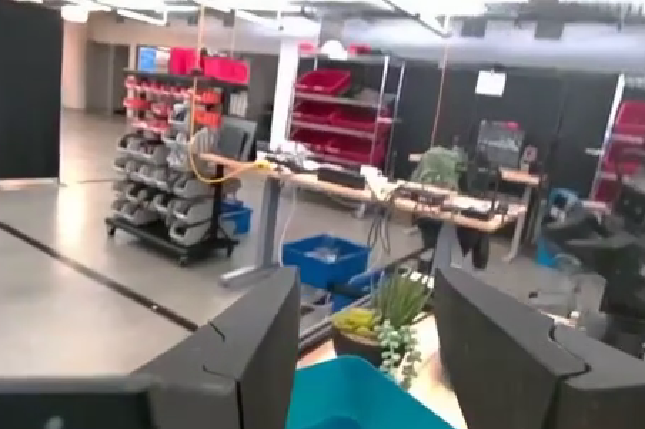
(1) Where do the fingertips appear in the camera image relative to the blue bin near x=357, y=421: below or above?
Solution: above
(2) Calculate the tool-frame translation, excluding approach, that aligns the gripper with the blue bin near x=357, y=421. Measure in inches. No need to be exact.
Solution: 1 in to the right, 13 in down
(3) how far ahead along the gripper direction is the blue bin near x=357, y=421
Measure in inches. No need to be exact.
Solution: approximately 12 in
